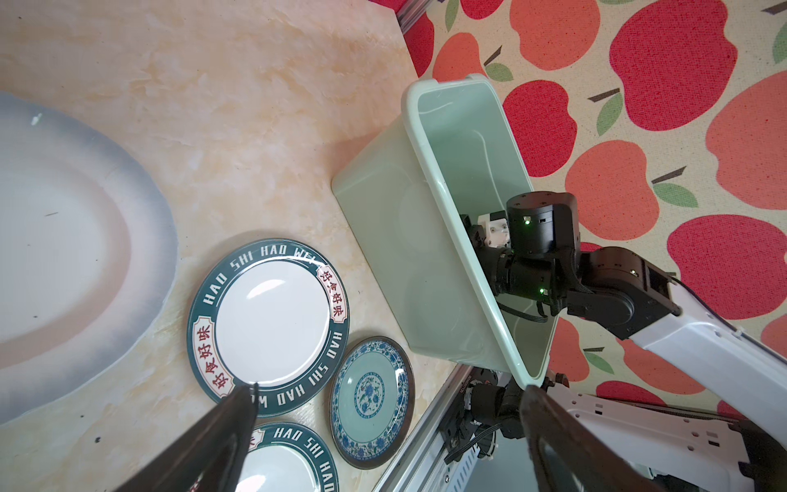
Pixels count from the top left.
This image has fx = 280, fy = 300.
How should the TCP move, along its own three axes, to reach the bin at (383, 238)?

Left: 7 millimetres / down: 84 millimetres / forward: 286 millimetres.

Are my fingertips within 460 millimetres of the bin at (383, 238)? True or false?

True.

